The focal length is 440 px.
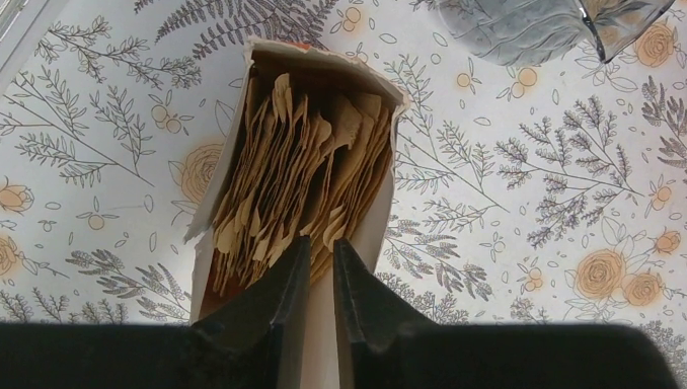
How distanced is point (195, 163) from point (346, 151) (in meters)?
0.136

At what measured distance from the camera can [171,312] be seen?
0.278m

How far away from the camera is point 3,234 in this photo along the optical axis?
0.249 metres

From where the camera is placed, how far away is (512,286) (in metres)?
0.313

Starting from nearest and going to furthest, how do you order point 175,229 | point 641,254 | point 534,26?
1. point 534,26
2. point 175,229
3. point 641,254

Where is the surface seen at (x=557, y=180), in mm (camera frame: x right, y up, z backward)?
(144, 9, -297)

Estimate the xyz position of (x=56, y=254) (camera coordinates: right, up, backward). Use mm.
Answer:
(-174, -37, -257)

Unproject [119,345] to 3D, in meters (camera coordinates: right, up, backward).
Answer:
(-0.017, -0.011, -0.032)

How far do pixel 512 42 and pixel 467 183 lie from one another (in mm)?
94

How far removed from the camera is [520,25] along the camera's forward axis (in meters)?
0.214

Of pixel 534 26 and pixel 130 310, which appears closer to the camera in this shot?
pixel 534 26

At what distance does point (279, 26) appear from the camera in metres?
0.245

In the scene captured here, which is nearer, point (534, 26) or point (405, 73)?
point (534, 26)

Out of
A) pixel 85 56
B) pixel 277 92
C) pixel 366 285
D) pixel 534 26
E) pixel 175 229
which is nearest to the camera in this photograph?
pixel 366 285

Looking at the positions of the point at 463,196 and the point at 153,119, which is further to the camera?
the point at 463,196

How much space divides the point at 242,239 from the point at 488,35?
16.8 centimetres

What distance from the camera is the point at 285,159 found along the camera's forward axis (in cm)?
15.1

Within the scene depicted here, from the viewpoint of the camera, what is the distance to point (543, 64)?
0.903ft

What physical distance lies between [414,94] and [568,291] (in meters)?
0.187

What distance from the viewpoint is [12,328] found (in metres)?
0.033

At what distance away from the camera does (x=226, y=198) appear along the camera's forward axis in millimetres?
155

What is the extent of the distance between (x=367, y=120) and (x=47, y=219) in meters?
0.213

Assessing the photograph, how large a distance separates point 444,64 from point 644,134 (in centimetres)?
15.2
